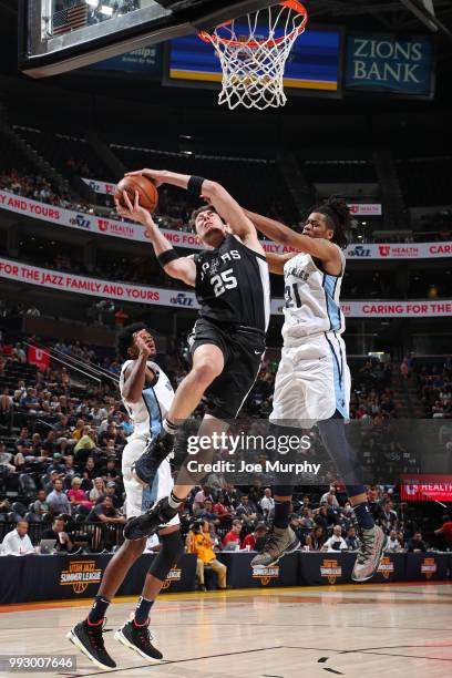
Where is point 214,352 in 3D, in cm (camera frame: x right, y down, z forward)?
(-7, 8, 540)

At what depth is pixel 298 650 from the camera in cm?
845

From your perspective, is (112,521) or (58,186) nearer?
(112,521)

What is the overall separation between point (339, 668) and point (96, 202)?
93.5 ft

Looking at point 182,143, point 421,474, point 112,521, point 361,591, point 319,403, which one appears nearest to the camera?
point 319,403

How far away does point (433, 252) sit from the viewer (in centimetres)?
3509

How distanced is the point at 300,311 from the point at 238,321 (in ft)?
1.59

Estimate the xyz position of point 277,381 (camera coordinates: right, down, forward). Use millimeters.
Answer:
(333, 275, 5918)

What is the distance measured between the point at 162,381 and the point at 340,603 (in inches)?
335

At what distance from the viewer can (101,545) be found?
15.2 metres

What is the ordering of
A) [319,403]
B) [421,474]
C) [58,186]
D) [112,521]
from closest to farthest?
[319,403] < [112,521] < [421,474] < [58,186]

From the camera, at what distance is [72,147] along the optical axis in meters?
36.1

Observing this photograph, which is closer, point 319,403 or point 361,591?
point 319,403

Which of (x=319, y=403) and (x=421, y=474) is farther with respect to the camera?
(x=421, y=474)

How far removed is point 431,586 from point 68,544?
9449 mm

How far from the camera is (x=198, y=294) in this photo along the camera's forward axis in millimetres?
5820

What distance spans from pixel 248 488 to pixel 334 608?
7.88 meters

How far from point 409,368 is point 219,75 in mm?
12835

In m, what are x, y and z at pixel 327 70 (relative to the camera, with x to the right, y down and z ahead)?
(3.22, -8.52, 29.08)

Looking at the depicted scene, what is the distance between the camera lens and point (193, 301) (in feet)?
110

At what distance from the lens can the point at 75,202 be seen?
107 feet

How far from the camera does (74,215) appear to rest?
31.2 metres

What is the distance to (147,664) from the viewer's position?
7.64 meters
